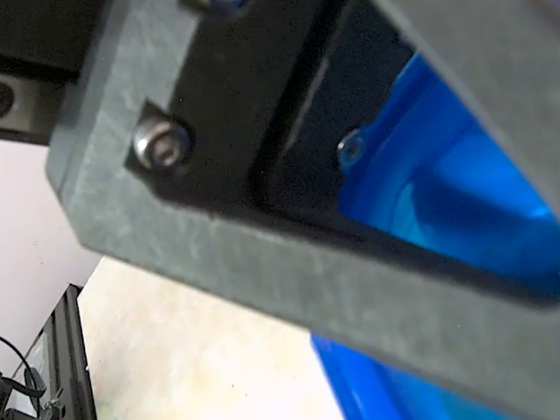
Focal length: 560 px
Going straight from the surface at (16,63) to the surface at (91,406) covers 49.8 cm.
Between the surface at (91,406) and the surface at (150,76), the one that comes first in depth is the surface at (150,76).
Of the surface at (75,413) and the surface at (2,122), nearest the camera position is the surface at (2,122).
